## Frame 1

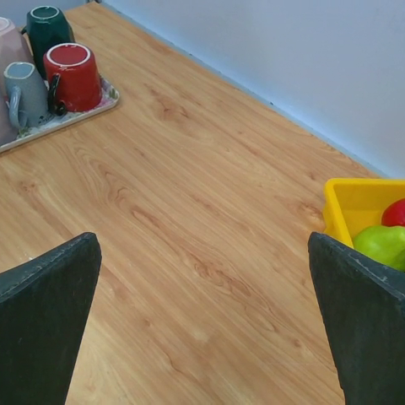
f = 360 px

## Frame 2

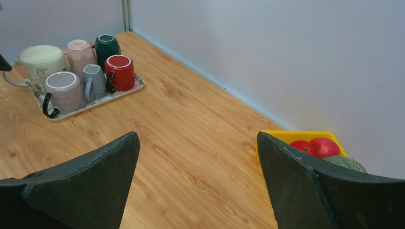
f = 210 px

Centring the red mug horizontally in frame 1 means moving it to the right.
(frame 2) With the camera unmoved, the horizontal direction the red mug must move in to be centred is right.
